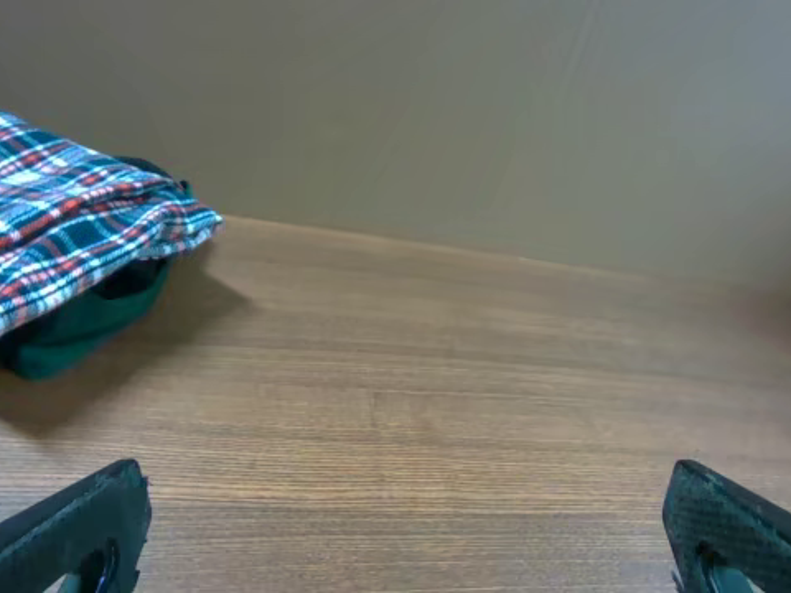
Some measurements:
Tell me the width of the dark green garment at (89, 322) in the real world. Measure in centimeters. 3.6 centimeters
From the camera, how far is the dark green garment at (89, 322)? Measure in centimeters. 34.4 centimeters
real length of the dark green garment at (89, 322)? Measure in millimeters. 118 millimeters
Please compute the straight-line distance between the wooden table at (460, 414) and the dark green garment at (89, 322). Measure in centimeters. 25.7 centimeters
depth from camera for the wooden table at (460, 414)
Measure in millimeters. 386 millimeters
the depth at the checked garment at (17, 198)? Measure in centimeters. 37.7 centimeters
